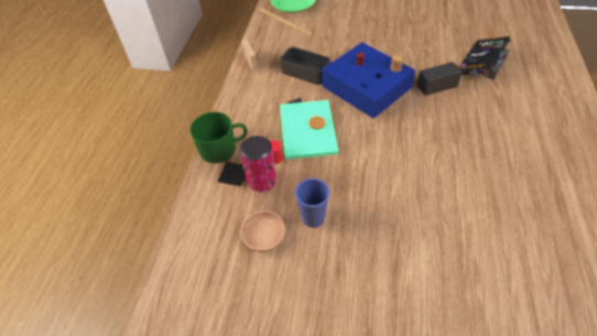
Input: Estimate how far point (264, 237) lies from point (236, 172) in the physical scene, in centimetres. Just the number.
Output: 18
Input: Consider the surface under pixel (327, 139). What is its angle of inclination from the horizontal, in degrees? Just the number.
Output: 0
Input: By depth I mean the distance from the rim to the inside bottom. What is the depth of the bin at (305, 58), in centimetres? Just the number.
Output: 4
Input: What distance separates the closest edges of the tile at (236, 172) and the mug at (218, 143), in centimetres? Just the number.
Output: 1
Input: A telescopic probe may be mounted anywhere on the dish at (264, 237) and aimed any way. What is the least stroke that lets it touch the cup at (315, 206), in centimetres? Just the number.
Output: 4
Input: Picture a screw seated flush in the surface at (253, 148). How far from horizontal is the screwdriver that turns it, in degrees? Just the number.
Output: 90
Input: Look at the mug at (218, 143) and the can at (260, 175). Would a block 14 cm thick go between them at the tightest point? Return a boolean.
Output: False
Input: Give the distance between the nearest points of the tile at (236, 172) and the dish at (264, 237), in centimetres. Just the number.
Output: 9
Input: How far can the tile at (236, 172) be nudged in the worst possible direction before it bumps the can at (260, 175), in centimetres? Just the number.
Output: 1
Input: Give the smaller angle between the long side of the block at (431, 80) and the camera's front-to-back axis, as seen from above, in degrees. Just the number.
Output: 75
